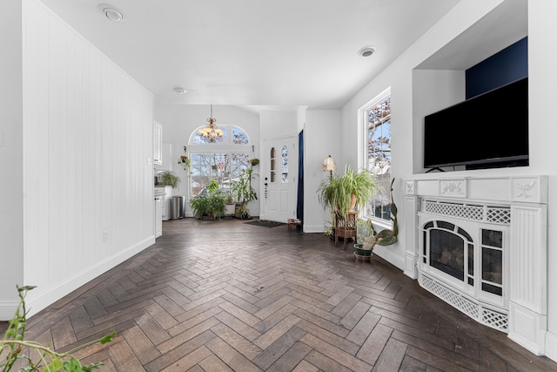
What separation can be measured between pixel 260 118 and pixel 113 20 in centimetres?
427

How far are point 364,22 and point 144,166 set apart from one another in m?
3.24

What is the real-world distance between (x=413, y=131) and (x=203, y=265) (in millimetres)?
2659

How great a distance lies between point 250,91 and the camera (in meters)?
3.67

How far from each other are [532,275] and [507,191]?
0.51m

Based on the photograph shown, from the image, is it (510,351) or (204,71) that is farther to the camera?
(204,71)

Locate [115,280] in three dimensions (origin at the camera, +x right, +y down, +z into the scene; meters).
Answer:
(-1.58, 0.92, 2.43)

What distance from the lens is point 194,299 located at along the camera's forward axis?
2.06 metres

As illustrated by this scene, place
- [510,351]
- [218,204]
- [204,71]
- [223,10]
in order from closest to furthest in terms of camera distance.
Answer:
[510,351]
[223,10]
[204,71]
[218,204]

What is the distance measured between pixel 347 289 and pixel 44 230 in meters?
2.53

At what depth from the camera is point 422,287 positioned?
7.50 feet

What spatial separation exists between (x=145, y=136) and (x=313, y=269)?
2973 millimetres

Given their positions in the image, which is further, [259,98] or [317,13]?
[259,98]

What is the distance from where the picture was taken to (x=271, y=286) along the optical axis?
7.54ft

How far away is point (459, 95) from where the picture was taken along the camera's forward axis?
2551 millimetres

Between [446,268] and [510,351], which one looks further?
[446,268]

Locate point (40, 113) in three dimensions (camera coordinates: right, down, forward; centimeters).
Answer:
(-184, -56, 194)

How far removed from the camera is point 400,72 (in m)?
2.72

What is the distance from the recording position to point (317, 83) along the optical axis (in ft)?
11.1

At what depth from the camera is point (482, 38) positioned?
2037 millimetres

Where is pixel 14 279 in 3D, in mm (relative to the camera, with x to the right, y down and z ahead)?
(-1891, 667, 1797)

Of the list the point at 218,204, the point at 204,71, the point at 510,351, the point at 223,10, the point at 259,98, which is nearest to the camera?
the point at 510,351

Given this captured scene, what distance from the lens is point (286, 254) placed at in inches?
127
